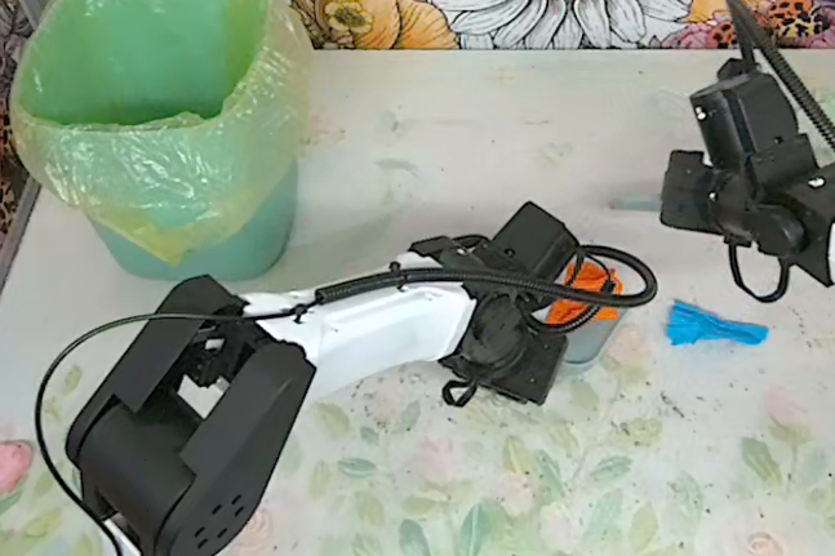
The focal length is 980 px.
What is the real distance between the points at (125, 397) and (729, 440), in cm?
59.6
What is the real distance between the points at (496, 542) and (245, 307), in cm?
43.2
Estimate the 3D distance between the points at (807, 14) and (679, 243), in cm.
37.1
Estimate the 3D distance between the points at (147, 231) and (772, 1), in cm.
78.2
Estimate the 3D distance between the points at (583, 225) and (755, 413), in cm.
26.5
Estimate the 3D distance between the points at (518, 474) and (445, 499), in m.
0.069
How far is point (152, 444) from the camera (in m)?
0.504
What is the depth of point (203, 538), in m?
0.494
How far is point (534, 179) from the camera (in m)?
1.119
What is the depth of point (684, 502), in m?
0.881
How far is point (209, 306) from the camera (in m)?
0.526
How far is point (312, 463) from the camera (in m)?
0.901
